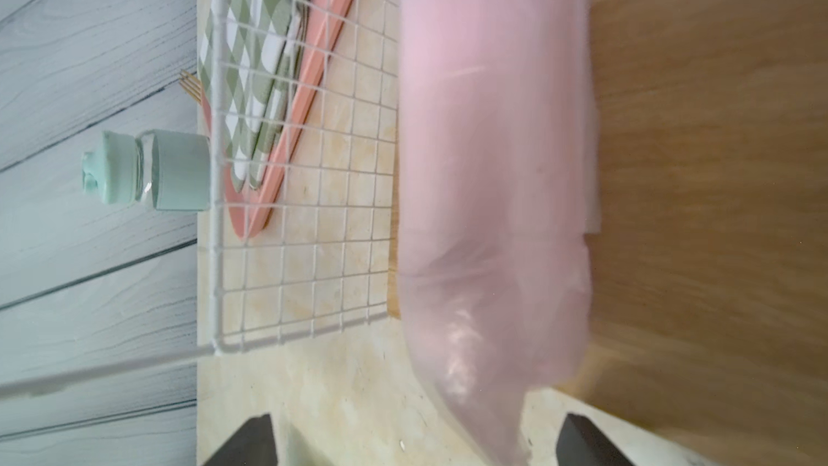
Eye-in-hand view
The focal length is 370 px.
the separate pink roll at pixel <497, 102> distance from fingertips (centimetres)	7.6
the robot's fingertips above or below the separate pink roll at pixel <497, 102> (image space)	below
